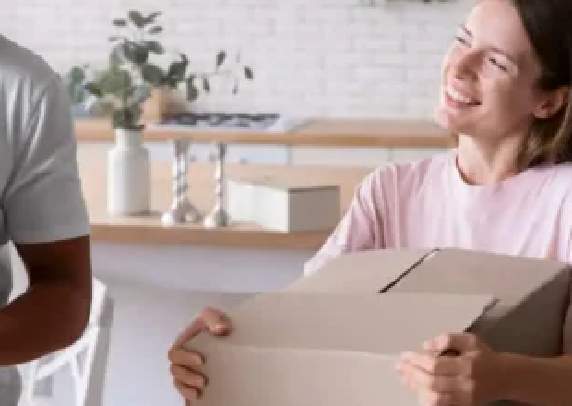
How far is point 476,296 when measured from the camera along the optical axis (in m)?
1.57

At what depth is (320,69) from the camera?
6.51 m

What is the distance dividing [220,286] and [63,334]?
1779mm

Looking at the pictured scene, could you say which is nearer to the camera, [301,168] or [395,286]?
[395,286]

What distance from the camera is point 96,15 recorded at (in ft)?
21.8

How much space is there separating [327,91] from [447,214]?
4.69 meters

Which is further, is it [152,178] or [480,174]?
[152,178]

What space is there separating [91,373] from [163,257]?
437mm

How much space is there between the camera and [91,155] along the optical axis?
596 centimetres

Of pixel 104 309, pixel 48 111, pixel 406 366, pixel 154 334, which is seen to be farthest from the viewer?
pixel 154 334

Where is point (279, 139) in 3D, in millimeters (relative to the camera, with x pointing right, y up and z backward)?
(-25, 235, -5916)

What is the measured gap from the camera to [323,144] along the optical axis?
5938 millimetres

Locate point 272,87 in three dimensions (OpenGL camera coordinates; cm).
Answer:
(-6, 47, -656)

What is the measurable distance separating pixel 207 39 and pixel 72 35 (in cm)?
58

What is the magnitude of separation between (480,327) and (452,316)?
0.03m

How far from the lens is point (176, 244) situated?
3458 mm

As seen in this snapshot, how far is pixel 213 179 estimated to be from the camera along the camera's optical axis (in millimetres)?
4192

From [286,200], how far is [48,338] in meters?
1.74

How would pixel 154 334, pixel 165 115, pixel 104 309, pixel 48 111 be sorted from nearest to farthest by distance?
pixel 48 111, pixel 104 309, pixel 154 334, pixel 165 115

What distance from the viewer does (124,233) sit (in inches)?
136

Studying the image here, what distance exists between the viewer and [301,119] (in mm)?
6459

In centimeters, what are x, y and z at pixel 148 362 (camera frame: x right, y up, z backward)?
(-33, -38, -381)

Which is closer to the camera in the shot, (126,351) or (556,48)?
(556,48)
